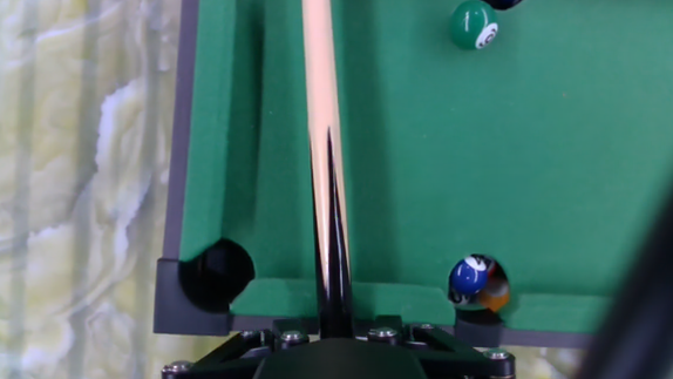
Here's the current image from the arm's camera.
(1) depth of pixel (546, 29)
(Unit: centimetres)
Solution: 29.7 centimetres.
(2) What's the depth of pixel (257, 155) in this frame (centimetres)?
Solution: 29.5 centimetres.
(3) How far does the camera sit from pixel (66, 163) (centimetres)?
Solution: 34.7 centimetres.
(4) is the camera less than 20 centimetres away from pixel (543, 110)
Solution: No.
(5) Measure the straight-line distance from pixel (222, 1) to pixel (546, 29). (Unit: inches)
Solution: 7.0 inches.
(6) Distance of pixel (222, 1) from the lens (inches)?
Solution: 10.9 inches.
